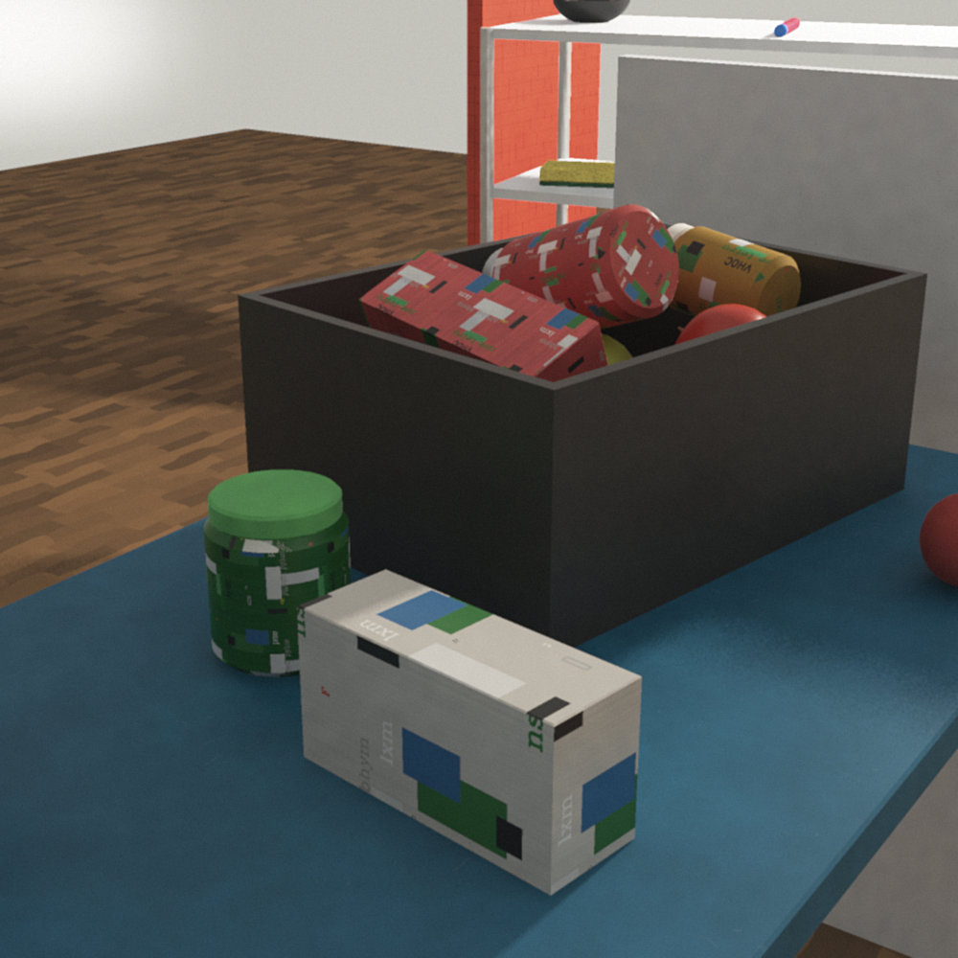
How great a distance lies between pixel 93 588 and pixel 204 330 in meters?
2.94

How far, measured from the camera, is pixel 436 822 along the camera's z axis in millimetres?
743

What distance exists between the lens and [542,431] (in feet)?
2.85

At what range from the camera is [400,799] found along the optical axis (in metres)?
0.76

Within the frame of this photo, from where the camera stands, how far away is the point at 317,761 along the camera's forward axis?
801mm

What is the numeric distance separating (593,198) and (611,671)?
1.44 m

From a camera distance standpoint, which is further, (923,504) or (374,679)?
(923,504)

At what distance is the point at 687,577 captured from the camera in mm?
995

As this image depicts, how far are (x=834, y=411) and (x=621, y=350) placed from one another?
0.522 feet

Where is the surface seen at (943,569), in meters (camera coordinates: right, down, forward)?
(0.302, 0.059, 0.988)

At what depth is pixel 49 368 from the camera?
356.9cm

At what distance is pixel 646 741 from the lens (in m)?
0.82

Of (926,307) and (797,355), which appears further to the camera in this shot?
(926,307)

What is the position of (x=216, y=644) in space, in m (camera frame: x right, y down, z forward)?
(-0.156, 0.098, 0.901)

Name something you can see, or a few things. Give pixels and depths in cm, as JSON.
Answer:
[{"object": "box", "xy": [471, 725], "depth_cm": 70.5}]

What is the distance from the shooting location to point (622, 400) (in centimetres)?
89.8

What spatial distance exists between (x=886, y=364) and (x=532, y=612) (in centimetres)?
36.5

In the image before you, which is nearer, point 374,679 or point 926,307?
point 374,679
